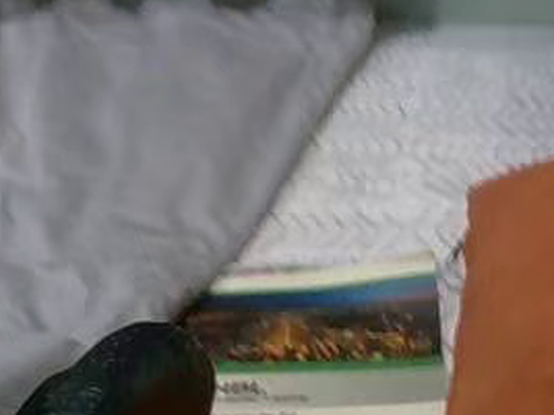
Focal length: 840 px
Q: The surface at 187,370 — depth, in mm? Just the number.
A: 96
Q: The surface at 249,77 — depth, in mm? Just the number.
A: 905
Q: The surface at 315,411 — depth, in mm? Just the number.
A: 503
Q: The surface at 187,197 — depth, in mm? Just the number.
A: 711
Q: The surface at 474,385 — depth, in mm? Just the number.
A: 412
